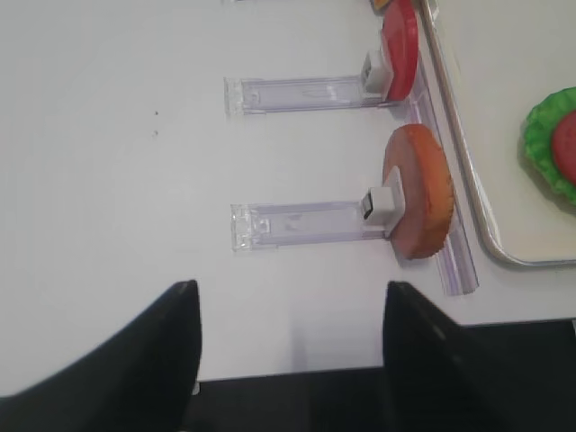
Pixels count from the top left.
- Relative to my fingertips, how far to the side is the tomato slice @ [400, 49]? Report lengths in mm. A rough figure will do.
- 91 mm right
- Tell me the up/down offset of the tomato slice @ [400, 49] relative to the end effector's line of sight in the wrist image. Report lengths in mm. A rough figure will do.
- 50 mm up
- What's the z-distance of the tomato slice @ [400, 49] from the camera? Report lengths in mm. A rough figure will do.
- 354 mm
